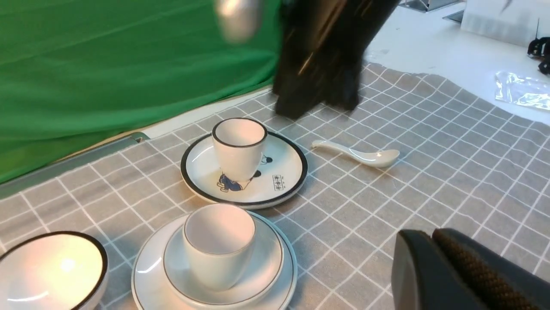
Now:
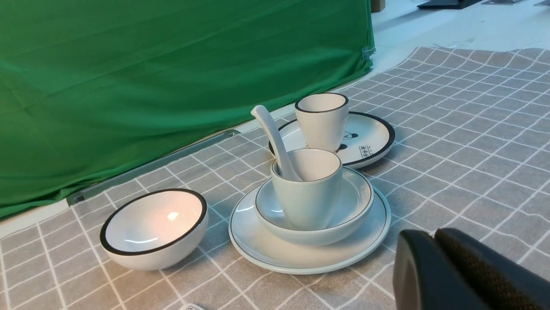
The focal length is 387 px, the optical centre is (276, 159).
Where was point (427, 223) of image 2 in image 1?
[328, 278]
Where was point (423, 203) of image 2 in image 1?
[327, 254]
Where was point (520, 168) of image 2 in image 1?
[412, 218]
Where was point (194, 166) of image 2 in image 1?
[93, 181]
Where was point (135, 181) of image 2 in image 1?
[21, 196]
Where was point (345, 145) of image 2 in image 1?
[260, 172]
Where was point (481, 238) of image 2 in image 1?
[372, 299]
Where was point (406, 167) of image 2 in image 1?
[314, 206]
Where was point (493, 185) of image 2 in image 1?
[388, 236]
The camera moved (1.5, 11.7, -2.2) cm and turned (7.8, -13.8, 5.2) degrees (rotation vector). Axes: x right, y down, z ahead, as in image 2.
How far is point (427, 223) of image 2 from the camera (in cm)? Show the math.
Same point in image 1: (328, 278)
Lens distortion: small
With the camera's turn undone = (328, 278) rotated by (-7.8, 13.8, -5.2) degrees = (449, 339)
Shift in y = 339 - 223 = 116 px
Pixels from centre = 339 - 159 = 180 px
Depth = (focal length · move down - pixels from centre · move ahead) / shift = (387 · 11.7 - 180 · (-2.2)) / 116 = (4527.9 - (-396)) / 116 = 4923.9 / 116 = 42.4 cm
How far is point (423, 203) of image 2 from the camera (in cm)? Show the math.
Same point in image 1: (327, 254)
Lens distortion: small
With the camera's turn undone = (327, 254) rotated by (-7.8, 13.8, -5.2) degrees = (444, 311)
Shift in y = 311 - 203 = 108 px
Pixels from centre = 311 - 159 = 152 px
Depth = (focal length · move down - pixels from centre · move ahead) / shift = (387 · 11.7 - 152 · (-2.2)) / 108 = (4527.9 - (-334.4)) / 108 = 4862.3 / 108 = 45.0 cm
